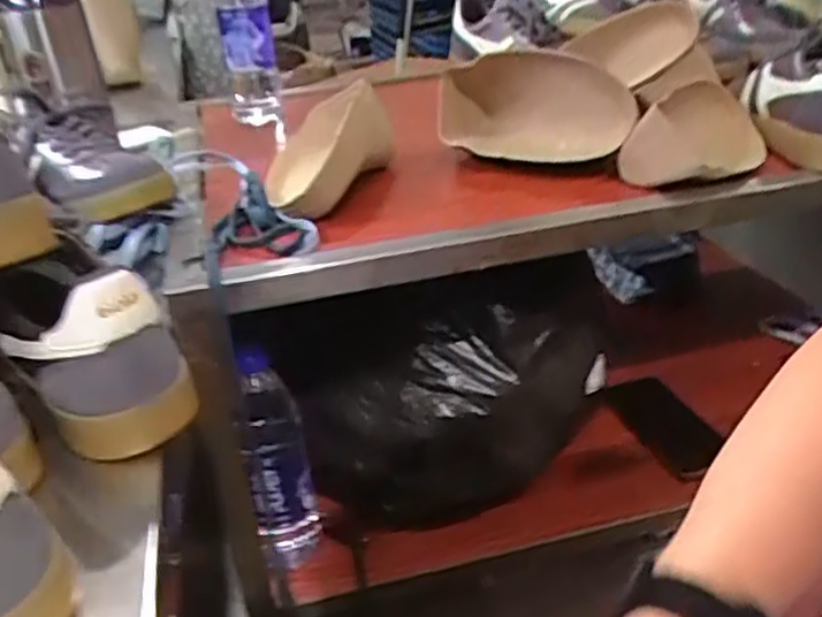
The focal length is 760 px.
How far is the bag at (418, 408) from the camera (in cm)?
74.3
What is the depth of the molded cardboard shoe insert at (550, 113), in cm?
72.4
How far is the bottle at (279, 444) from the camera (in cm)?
67.6
